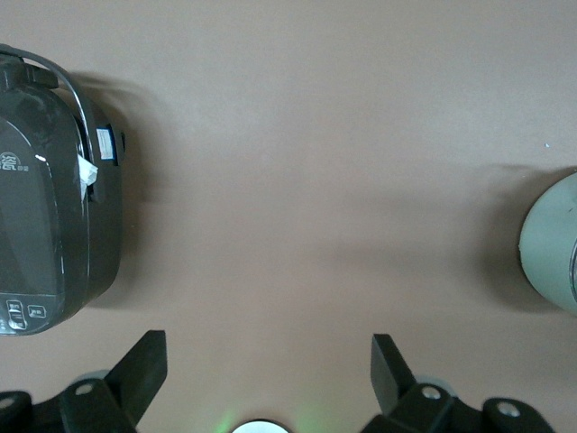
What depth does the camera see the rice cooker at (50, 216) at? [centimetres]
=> 43.0 cm
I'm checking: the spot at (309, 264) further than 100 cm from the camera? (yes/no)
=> no
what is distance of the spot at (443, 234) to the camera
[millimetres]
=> 612 mm
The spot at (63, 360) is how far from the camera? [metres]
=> 0.682 m
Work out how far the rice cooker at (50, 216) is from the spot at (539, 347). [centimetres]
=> 83.3 cm
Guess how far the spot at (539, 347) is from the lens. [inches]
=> 25.6 in
